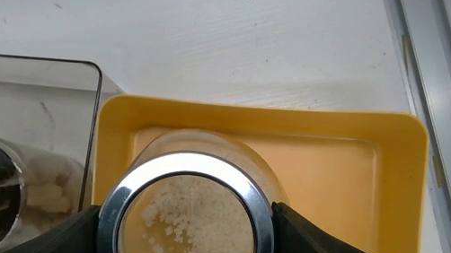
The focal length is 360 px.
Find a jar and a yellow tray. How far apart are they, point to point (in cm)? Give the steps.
Jar: pixel (186, 243), depth ≈ 14.1 cm
Yellow tray: pixel (349, 168), depth ≈ 24.4 cm
Offset across the image ≈ 11.2 cm
Depth offset = 24.4 − 14.1 = 10.3 cm
Total distance = √(offset across the image² + depth offset²) = √(11.2² + 10.3²) = 15.2 cm
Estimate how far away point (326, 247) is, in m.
0.094
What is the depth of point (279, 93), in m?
0.255
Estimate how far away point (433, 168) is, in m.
0.250
